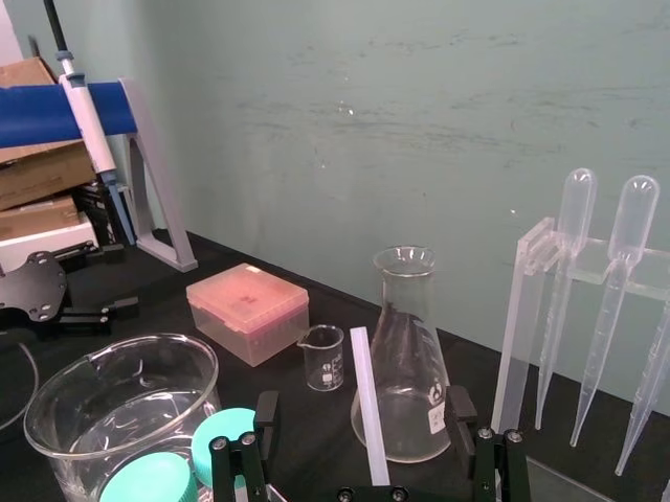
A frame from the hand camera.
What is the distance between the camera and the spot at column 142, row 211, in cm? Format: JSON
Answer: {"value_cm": 70.2}
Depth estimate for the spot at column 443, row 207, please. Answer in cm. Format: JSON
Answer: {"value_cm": 71.0}
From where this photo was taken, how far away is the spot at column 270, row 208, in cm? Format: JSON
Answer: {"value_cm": 105.7}
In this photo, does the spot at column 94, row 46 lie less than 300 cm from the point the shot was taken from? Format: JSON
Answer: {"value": true}
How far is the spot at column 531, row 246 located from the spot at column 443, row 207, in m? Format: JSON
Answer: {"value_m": 0.521}
